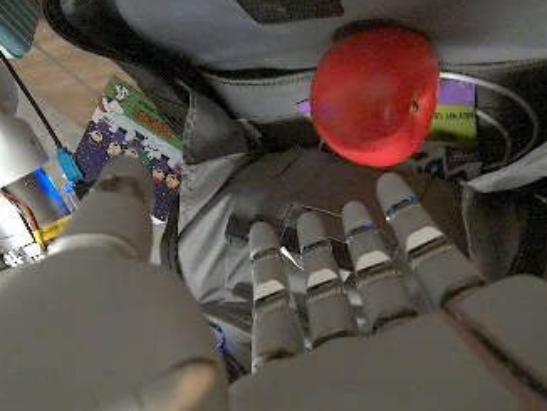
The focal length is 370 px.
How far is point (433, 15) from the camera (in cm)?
20.7
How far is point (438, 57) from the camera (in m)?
0.24
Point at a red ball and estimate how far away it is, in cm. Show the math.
Location: (375, 91)
Edge pixels: (311, 98), (437, 98)
Size in the image = 437 - 311 = 126 px
Actual size ≈ 7.7 cm
Distance from the camera = focal length * actual size / size in the image = 370 * 7.7 / 126 = 22.6 cm
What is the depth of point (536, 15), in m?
0.19
